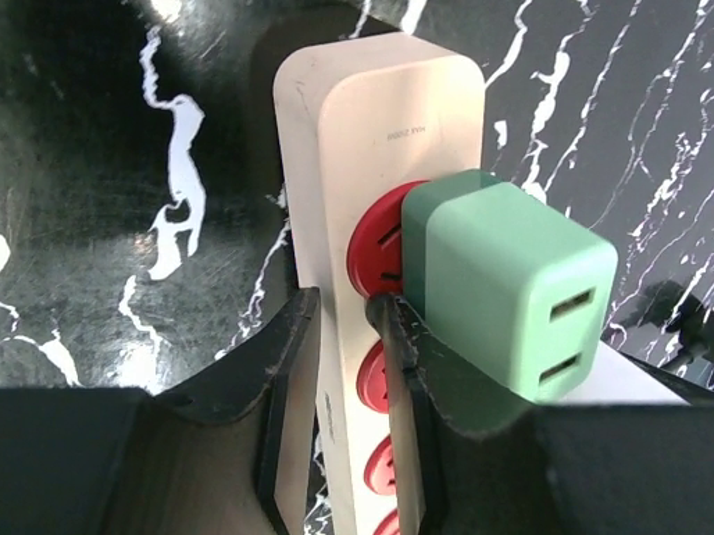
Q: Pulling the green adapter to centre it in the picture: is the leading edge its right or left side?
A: left
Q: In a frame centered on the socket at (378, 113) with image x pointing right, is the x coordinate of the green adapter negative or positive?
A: positive
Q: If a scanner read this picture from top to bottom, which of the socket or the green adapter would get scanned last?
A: the green adapter
